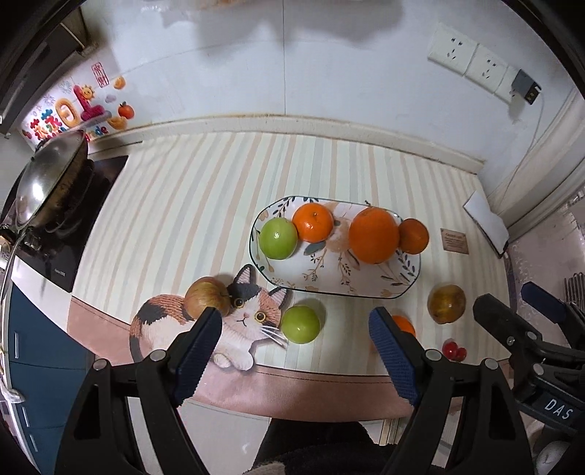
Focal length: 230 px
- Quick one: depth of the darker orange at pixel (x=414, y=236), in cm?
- That's 30.3 cm.
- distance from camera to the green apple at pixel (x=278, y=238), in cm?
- Its depth is about 31.0 cm.
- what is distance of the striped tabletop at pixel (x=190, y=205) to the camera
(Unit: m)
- The camera is 0.405 m from the striped tabletop at pixel (x=190, y=205).
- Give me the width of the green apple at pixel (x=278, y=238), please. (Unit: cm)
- Somewhere near 5.7 cm.
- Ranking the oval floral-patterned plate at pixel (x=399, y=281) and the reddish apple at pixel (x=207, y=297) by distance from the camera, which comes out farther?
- Probably the oval floral-patterned plate.
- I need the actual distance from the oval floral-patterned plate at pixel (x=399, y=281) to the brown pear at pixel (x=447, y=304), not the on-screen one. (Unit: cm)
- That's roughly 9.1 cm.
